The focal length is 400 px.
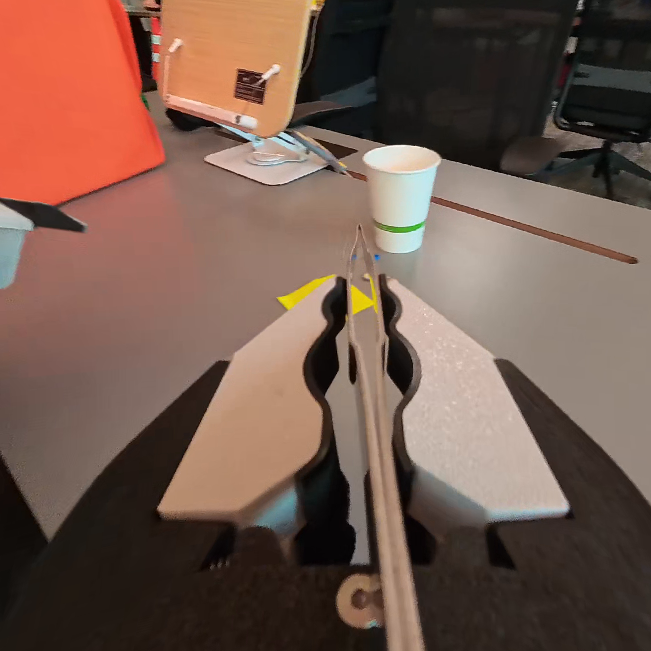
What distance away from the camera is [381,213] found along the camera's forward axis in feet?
1.573

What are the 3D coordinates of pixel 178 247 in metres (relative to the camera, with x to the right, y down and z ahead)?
(-0.189, -0.104, 0.562)

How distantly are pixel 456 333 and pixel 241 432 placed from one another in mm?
58

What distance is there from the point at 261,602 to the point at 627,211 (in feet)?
2.318

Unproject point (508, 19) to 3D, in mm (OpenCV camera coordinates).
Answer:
(418, -688, 858)

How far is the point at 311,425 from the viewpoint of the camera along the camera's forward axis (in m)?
0.079

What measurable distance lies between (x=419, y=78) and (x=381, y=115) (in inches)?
5.52

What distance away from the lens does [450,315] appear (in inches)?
16.14

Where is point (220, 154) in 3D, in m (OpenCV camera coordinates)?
(-0.202, -0.343, 0.833)

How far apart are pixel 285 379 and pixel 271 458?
0.021 m

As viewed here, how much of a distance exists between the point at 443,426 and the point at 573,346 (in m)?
0.357

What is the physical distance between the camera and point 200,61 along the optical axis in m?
0.670

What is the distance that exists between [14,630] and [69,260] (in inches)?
23.21

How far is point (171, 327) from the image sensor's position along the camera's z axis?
434mm

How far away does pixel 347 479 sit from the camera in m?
0.287

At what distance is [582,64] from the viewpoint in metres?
1.797

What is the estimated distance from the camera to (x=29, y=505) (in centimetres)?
29.9

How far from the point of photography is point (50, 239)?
1.981ft
